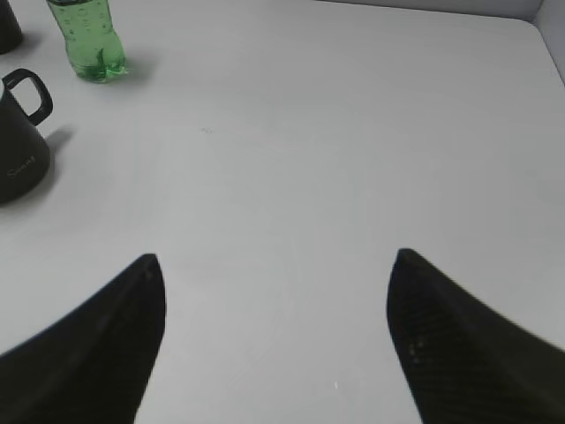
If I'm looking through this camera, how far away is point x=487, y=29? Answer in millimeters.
593 mm
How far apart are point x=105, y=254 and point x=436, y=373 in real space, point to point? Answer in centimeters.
32.4 cm
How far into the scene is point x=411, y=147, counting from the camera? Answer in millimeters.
449 mm
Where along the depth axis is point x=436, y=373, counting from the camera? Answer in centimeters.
9.3 cm
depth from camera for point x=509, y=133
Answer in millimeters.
466 mm
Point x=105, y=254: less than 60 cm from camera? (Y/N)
Y
